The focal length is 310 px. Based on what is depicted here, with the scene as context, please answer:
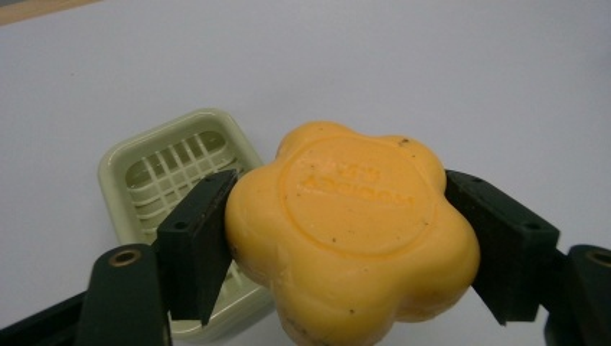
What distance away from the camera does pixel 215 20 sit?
11.54 inches

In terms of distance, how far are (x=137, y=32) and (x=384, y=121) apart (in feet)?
0.77

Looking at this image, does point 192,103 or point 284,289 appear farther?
point 192,103

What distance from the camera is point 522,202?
0.21 meters

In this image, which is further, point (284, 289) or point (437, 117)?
point (437, 117)

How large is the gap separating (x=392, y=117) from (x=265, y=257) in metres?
0.20

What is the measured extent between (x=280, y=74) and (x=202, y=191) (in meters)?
0.20

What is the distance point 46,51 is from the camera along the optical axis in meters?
0.27

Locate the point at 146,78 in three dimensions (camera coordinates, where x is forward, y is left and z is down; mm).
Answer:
(257, 132, -78)

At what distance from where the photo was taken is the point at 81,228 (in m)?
0.20

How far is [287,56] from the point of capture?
0.895 feet

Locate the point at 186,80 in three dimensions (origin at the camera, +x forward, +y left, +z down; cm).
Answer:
(25.7, 9.8, -7.7)

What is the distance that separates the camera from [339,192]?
0.07 meters

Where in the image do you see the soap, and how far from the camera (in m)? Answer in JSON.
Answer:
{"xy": [353, 231], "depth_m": 0.068}

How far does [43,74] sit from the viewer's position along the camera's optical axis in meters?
0.26

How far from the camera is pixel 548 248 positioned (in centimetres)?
6.5

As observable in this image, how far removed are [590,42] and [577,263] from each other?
1.126 ft

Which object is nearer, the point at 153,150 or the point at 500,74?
the point at 153,150
